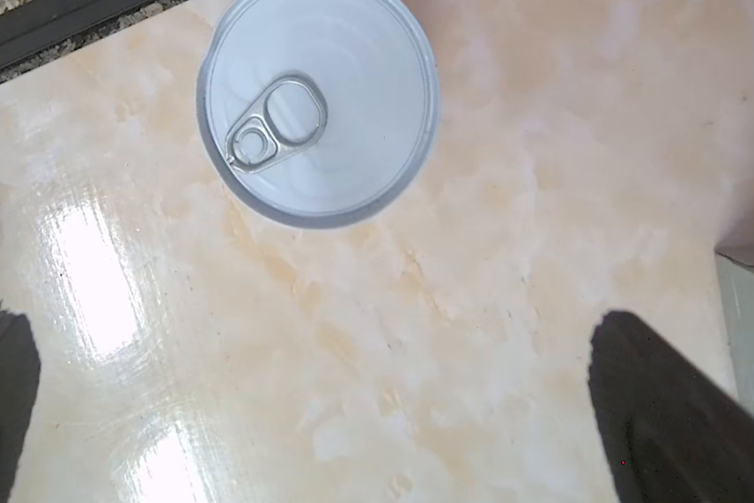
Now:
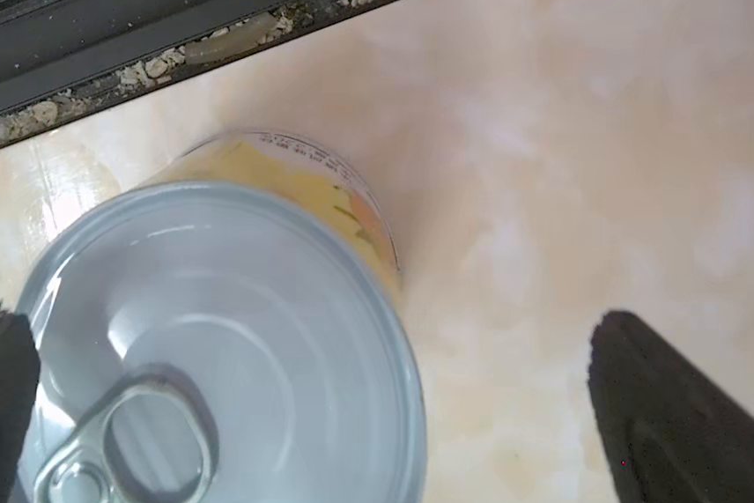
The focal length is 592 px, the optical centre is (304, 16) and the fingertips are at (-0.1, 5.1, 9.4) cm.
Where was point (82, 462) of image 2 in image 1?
[253, 126]
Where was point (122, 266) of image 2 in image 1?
[267, 20]
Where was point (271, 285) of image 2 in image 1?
[349, 21]
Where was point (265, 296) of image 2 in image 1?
[347, 27]
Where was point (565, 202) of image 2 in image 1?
[512, 22]
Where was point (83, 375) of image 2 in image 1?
[250, 81]
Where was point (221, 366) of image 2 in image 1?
[326, 67]
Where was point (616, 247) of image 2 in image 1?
[546, 48]
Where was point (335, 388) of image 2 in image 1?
[389, 70]
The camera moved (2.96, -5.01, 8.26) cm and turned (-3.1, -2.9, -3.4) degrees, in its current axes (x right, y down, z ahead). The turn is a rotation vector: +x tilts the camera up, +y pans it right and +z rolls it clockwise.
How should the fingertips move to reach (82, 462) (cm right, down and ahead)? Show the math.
Same point in image 1: (253, 126)
Lens distortion: small
Without the rotation = (253, 126) rotated by (3.1, 2.9, 3.4) degrees = (278, 91)
Disparity in y = 91 - 462 = -371 px
Pixels from centre = 91 - 16 = 75 px
Depth = (focal length × move down - pixels from centre × move ahead) / disparity = (592 × (-5.01) - 75 × 8.26) / (-371) = (-2965.92 - 619.5) / (-371) = -3585.42 / (-371) = 9.7 cm
Right of the camera ≈ -3.6 cm
Down from the camera ≈ 6.8 cm
From the fingertips = (right, down, depth) - fingertips = (-3.6, 6.8, 9.7) - (-0.1, 5.1, 9.4) = (-3.5, 1.7, 0.3) cm
Between the fingers? maybe
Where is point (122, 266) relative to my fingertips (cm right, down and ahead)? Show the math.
Same point in image 1: (267, 20)
Lens distortion: small
Without the rotation = (267, 20) rotated by (3.1, 2.9, 3.4) degrees = (298, -13)
Disparity in y = -13 - 266 = -279 px
Pixels from centre = -13 - 16 = -29 px
Depth = (focal length × move down - pixels from centre × move ahead) / disparity = (592 × (-5.01) - (-29) × 8.26) / (-279) = (-2965.92 - (-239.54)) / (-279) = -2726.38 / (-279) = 9.8 cm
Right of the camera ≈ -3.0 cm
Down from the camera ≈ 3.9 cm
From the fingertips = (right, down, depth) - fingertips = (-3.0, 3.9, 9.8) - (-0.1, 5.1, 9.4) = (-2.9, -1.2, 0.4) cm
Between the fingers? maybe
